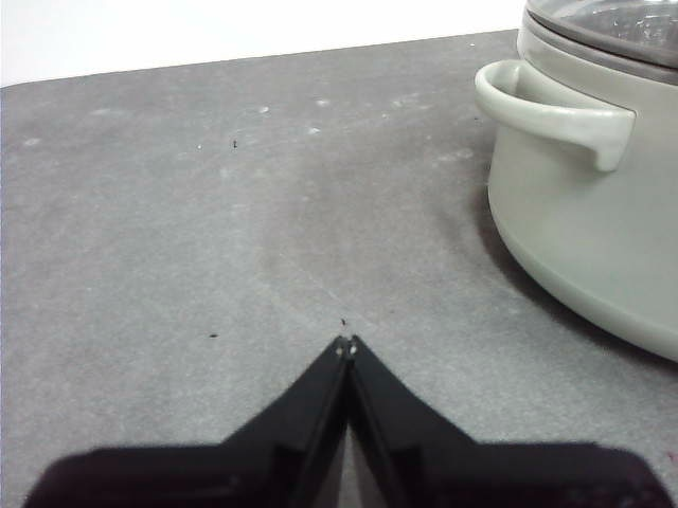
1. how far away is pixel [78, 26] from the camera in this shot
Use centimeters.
64.3 centimeters, roughly.
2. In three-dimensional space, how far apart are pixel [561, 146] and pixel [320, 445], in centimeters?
~16.9 centimeters
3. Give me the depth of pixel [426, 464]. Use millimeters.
Close to 55 millimeters.
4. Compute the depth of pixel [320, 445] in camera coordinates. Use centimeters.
I'd estimate 8.7 centimeters.
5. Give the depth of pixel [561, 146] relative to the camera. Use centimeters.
20.2 centimeters.
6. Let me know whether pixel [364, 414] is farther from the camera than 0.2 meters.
no
